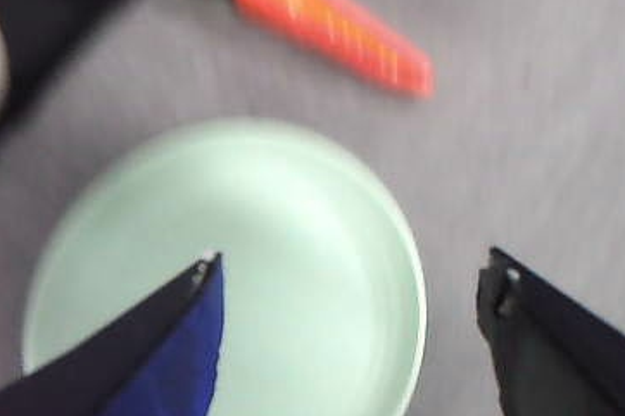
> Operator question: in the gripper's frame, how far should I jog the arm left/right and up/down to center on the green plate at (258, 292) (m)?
0.051 left; 0.153 down
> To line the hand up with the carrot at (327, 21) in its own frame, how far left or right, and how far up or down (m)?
0.017 left; 0.032 down
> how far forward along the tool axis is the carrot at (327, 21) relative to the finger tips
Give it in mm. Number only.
327
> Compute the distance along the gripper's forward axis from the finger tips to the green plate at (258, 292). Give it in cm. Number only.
24.0
